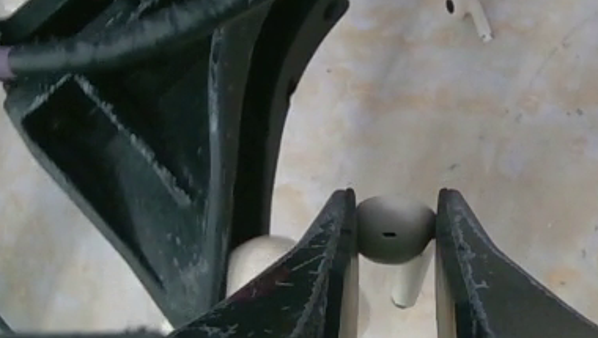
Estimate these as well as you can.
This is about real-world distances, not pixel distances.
<question>Report the point-to-point distance between the spot at (397, 87) and the spot at (249, 142).</question>
<answer>5.5 inches.</answer>
<question>Can you tell how far the spot at (397, 87) is from the camera?</question>
<answer>13.5 inches.</answer>
<question>What distance is the spot at (258, 24) from the camera at?</question>
<answer>8.2 inches.</answer>
<question>Is the spot at (257, 74) nearer to the point the photo was taken from than the spot at (394, 231)?</question>
<answer>No.</answer>
<question>Depth estimate for the spot at (249, 142), please.</question>
<answer>8.8 inches.</answer>
<question>Which of the spot at (395, 128) and the spot at (199, 269) is at the front, depth-wise?</question>
<answer>The spot at (199, 269).</answer>
<question>If I drew a straight line from the spot at (199, 269) to the spot at (394, 231), how long would it be?</question>
<answer>2.9 inches.</answer>
